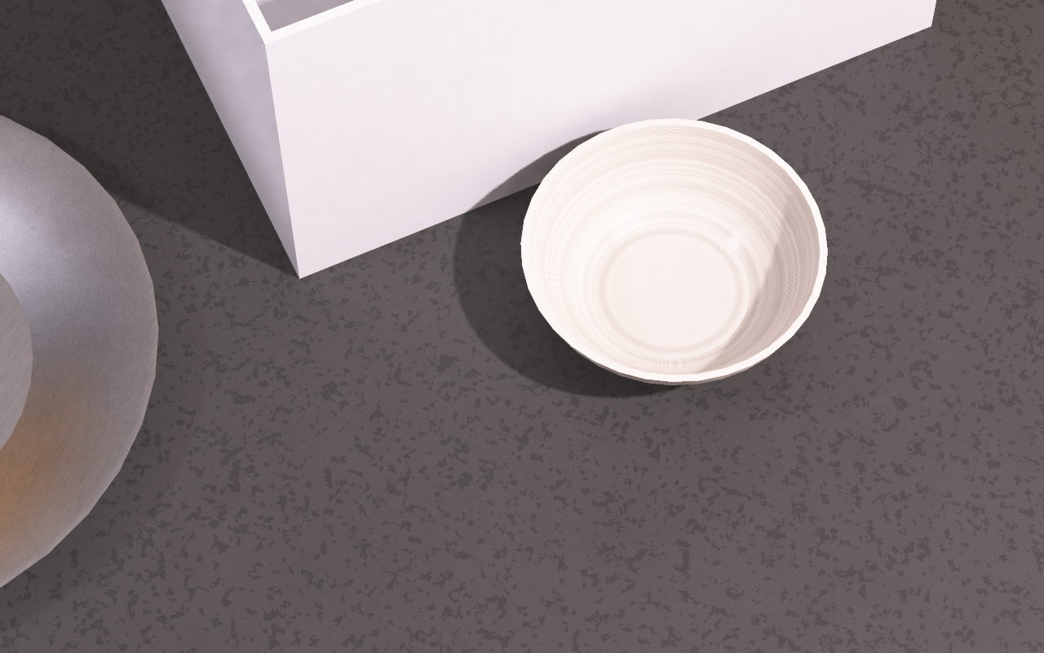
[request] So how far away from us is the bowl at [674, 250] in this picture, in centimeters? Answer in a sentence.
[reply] From where the picture was taken, the bowl at [674, 250] is about 121.8 centimeters away.
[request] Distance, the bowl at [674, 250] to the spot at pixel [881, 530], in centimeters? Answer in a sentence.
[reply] The direct distance between the bowl at [674, 250] and the spot at pixel [881, 530] works out to 15.0 centimeters.
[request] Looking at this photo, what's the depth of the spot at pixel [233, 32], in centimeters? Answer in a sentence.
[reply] The camera is separated from the spot at pixel [233, 32] by 112.8 centimeters.
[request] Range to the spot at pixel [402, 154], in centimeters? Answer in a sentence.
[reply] The photo places the spot at pixel [402, 154] at a depth of 117.3 centimeters.
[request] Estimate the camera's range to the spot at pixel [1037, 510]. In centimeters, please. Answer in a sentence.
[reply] The spot at pixel [1037, 510] appears at a camera distance of 116.2 centimeters.
